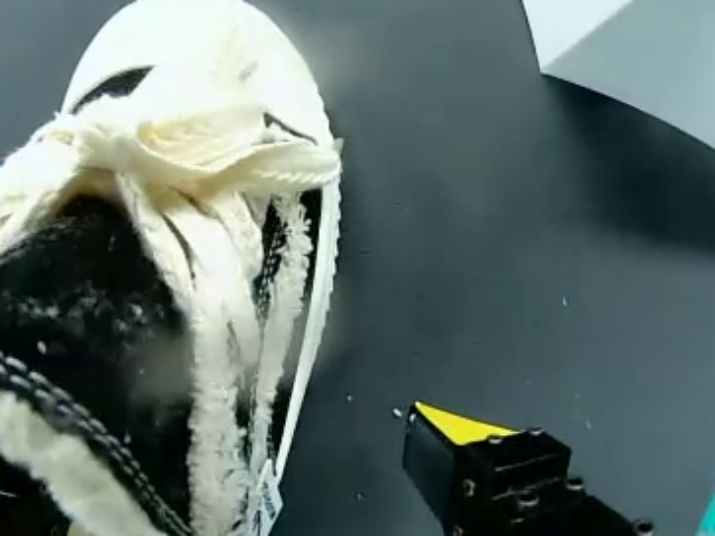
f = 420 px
[INFO] the spot at pixel [550, 4] distance to camera: 16.1 cm
[INFO] range the spot at pixel [52, 85] to the spot at pixel [511, 402]: 25.2 cm
[INFO] 3D distance between the spot at pixel [286, 4] and the spot at pixel [570, 243]: 16.9 cm
[INFO] the spot at pixel [477, 475]-the spot at pixel [511, 402] closer to camera: the spot at pixel [477, 475]
[INFO] greater camera distance (the spot at pixel [52, 85], the spot at pixel [570, 243]): the spot at pixel [570, 243]
[INFO] distance from the spot at pixel [375, 477] to the spot at pixel [550, 4]: 23.5 cm
[INFO] the spot at pixel [375, 477] distance from viewpoint: 16.1 cm
